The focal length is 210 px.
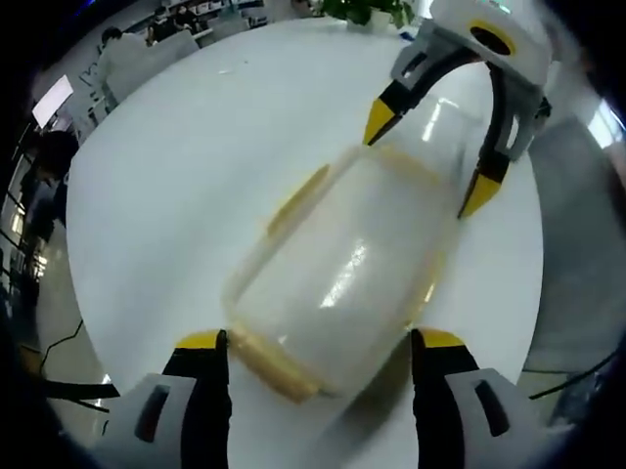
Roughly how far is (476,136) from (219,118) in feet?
1.181

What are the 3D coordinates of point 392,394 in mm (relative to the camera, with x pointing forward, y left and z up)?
(103, -49, -107)

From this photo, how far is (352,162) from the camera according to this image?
0.179 meters

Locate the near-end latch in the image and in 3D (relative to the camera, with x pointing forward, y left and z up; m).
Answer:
[274, 366], at (0.109, 0.028, -0.083)

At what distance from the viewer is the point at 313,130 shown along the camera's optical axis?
0.651ft

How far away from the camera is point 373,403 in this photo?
0.101m

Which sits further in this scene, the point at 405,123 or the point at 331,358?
the point at 405,123

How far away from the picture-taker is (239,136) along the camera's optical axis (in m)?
0.200

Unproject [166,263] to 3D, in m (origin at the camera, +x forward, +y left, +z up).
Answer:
(0.142, 0.131, -0.024)

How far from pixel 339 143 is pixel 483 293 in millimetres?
192

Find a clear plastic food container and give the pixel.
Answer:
(336, 279)

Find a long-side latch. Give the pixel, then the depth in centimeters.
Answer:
(298,198), 16.3 centimeters

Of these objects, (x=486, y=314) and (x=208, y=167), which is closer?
(x=486, y=314)

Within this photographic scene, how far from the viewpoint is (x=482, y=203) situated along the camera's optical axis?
0.127 meters

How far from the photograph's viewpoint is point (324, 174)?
17.3 centimetres

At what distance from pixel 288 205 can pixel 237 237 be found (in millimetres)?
47

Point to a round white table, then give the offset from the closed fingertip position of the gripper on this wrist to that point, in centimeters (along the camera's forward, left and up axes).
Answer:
(176,165), offset (6.4, 16.2, 13.1)

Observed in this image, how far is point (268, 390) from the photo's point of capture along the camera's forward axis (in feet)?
0.347

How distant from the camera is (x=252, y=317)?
0.406ft

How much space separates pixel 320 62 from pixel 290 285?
40.3 cm
